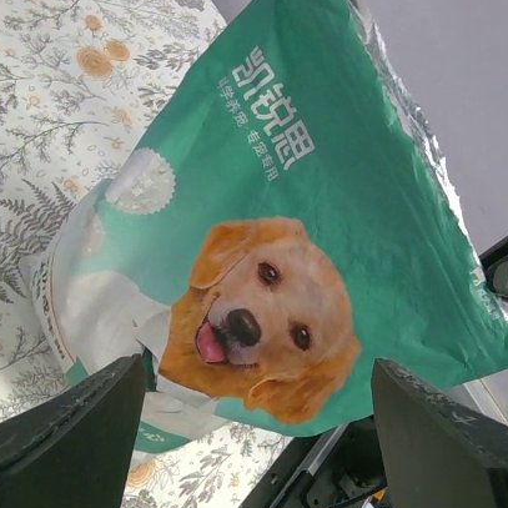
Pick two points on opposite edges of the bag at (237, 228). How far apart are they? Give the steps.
Physical size ~ 20.0 cm
Opposite edges: (179, 88), (321, 431)
Apparent size = sqrt((321 - 179)**2 + (431 - 88)**2) = 371 px
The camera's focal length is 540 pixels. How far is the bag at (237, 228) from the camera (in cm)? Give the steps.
Depth = focal length * physical size / apparent size = 540 * 20.0 / 371 = 29.1 cm
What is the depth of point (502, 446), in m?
0.085
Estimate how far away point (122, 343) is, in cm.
34.0
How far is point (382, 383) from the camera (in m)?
0.136
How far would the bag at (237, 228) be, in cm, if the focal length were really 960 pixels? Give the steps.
Depth = focal length * physical size / apparent size = 960 * 20.0 / 371 = 51.8 cm
